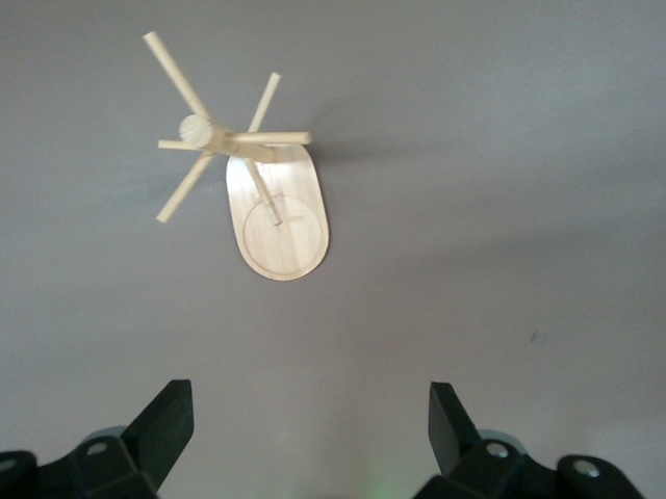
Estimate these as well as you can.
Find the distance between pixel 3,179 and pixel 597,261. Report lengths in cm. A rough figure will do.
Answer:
Straight line: 91 cm.
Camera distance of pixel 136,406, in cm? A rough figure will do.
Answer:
The camera is 66 cm from pixel 136,406.
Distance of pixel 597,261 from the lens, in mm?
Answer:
611 mm, roughly.
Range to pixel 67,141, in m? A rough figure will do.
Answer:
It's 0.59 m away.
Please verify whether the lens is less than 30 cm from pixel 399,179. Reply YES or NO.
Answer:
NO
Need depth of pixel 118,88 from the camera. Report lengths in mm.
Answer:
It's roughly 574 mm from the lens.
